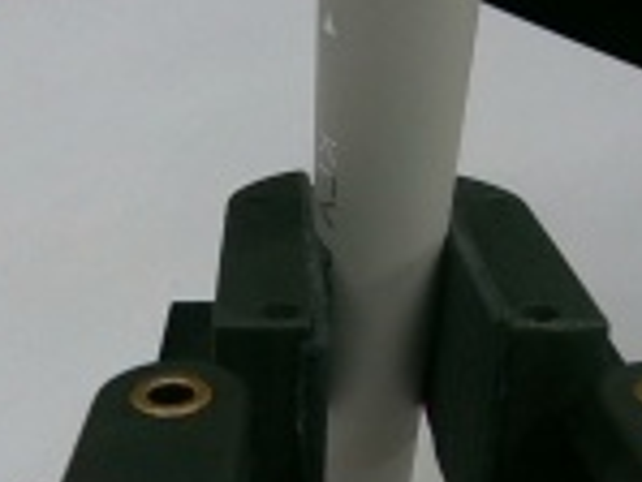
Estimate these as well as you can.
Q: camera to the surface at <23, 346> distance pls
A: 260 mm.
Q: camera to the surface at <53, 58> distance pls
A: 391 mm.
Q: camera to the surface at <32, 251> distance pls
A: 293 mm.
